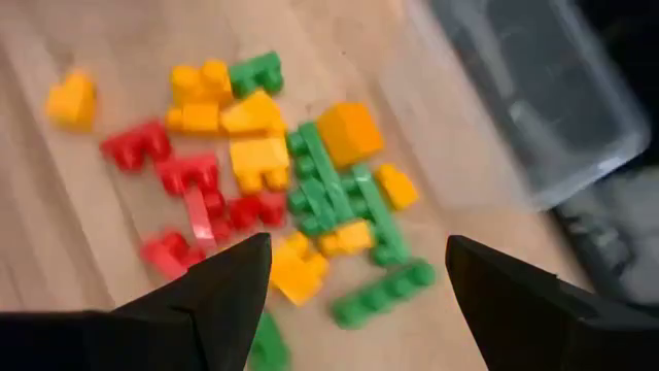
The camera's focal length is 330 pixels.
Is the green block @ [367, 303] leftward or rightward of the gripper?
Right
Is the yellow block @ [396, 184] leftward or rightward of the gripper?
Right
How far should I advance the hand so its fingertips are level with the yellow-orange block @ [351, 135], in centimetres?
Approximately 28.0 centimetres
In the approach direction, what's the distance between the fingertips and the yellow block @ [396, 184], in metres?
Approximately 0.281 metres
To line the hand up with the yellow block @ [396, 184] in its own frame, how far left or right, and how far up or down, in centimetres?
Right: 6.8 centimetres; down: 8.3 centimetres
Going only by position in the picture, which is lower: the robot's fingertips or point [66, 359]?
Point [66, 359]
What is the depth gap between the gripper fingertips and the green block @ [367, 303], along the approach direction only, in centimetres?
Approximately 21.1 centimetres
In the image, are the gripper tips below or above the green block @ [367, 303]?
Above
